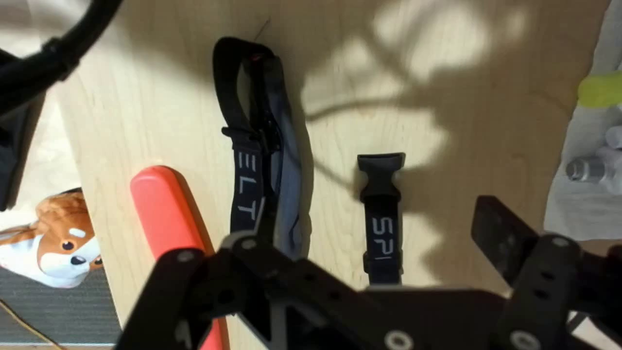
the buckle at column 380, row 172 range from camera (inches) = 10.7
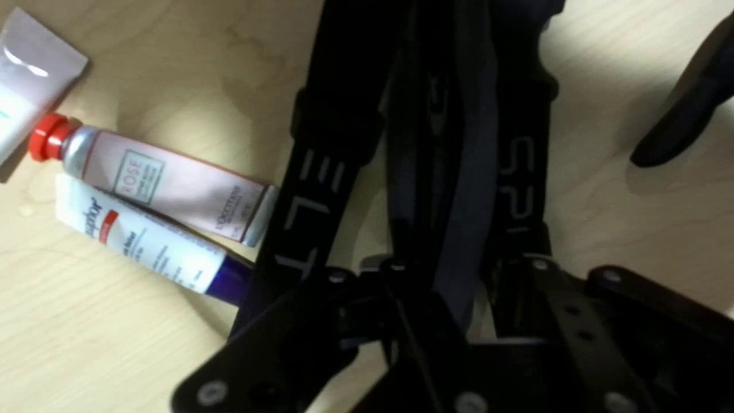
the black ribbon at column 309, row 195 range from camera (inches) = 5.5
